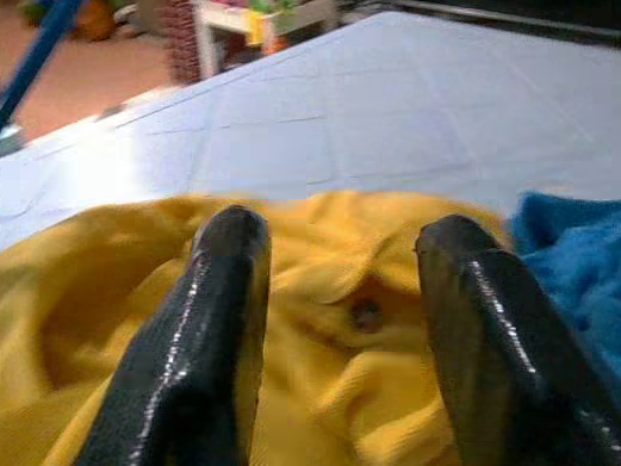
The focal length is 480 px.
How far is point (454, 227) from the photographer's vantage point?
0.093 m

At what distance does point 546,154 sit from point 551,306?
0.400 m

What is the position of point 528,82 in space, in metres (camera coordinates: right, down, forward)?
(0.247, -0.170, 0.548)

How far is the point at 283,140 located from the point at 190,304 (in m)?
0.378

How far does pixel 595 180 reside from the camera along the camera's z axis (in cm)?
38.9

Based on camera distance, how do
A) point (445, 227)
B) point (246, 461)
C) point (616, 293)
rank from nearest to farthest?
point (246, 461), point (445, 227), point (616, 293)

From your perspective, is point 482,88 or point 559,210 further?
point 482,88

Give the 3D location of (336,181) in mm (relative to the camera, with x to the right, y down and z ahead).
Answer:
(20, -40, 379)

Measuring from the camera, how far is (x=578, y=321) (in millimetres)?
206

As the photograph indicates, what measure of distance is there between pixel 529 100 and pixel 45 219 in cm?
46.7

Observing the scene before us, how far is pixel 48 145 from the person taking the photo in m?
0.415

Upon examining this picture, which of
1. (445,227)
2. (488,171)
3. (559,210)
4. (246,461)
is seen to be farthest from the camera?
(488,171)

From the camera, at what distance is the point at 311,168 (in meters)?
0.393

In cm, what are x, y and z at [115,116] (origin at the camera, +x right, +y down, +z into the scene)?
(-18.9, -11.2, 46.2)

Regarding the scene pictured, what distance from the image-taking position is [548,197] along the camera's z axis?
30.5cm

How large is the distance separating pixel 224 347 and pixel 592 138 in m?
0.479

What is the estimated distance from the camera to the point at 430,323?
9.4 centimetres

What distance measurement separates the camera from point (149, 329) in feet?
0.211

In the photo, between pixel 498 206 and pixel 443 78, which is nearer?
pixel 498 206

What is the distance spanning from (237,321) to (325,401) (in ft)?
0.280

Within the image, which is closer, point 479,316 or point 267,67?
point 479,316

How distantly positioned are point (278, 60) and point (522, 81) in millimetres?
289

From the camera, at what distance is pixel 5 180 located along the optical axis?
371 mm
